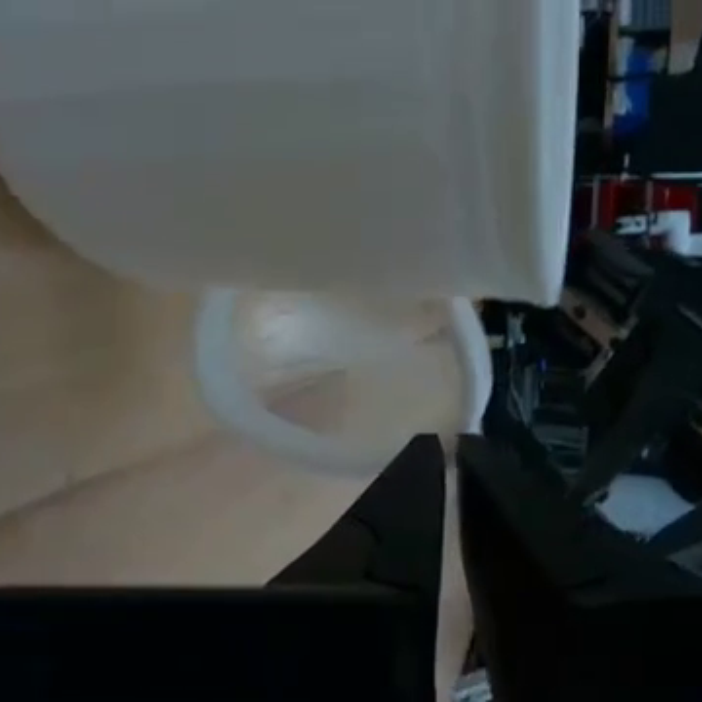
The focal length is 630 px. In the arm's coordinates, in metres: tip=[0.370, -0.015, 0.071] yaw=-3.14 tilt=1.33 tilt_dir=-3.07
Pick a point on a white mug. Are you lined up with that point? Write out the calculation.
White mug: pixel (256, 145)
Going straight down, the gripper lands at: (82, 428)
Offset right in the image ≈ -0.023 m, after correcting for the viewing angle (in raw pixels, the point is right of the landing spot)
Offset up in the image ≈ 0.052 m
Image right, in the arm's axes = (cos(yaw), sin(yaw)) = (cos(-3.14), sin(-3.14)) = (-1.000, -0.002)
Image up, in the arm's axes = (-sin(yaw), cos(yaw)) = (0.002, -1.000)
Move = offset right * image right + offset up * image up = -0.023 * (-1.000, -0.002) + 0.052 * (0.002, -1.000) = (0.023, -0.052) m
Target = tip + move = (0.370, -0.015) + (0.023, -0.052) = (0.393, -0.067) m
Length of the move = sqrt(0.023^2 + (-0.052)^2) = 0.057 m
Lined up (within 0.02 m)? 0.057 >= 0.02, so no
